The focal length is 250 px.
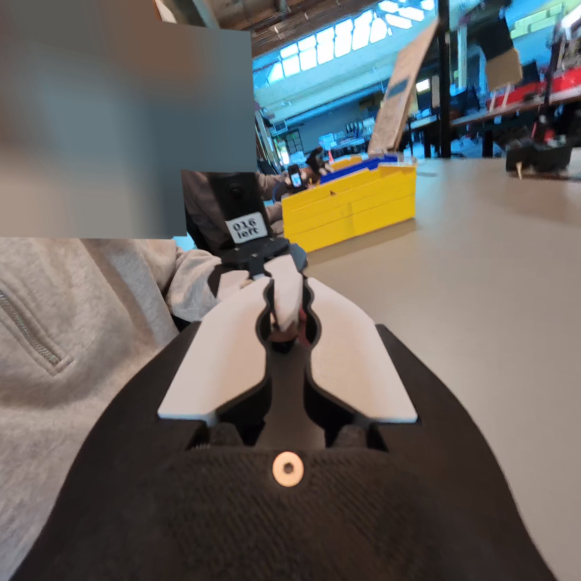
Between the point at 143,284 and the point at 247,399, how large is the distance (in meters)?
0.341

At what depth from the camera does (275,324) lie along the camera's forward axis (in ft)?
0.555

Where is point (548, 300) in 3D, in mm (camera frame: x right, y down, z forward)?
(247, 10, 244)

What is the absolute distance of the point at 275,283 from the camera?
194 millimetres

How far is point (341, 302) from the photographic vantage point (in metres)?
0.108

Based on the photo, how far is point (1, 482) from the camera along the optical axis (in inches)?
5.19

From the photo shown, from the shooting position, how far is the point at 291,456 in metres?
0.052

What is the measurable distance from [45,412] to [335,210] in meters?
0.508

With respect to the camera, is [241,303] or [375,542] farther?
[241,303]

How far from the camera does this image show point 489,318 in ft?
0.813

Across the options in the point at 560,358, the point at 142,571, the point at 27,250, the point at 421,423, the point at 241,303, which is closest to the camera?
the point at 142,571

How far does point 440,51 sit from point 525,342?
5.496 ft

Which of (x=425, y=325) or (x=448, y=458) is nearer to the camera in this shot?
(x=448, y=458)

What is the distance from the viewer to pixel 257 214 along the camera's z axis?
0.871ft

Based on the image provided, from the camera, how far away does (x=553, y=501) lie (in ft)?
0.427

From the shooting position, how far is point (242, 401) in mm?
67

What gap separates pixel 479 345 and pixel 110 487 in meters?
0.269

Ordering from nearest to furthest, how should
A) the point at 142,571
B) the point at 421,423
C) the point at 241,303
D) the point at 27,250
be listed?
the point at 142,571 → the point at 421,423 → the point at 241,303 → the point at 27,250

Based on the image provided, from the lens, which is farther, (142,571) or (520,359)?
(520,359)

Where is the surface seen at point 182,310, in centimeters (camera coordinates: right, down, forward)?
(-16.6, 3.1, 38.6)

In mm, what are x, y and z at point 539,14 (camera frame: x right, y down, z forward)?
(4137, -4597, 4318)

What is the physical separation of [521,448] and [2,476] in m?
0.296

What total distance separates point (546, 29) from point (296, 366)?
7.019 metres
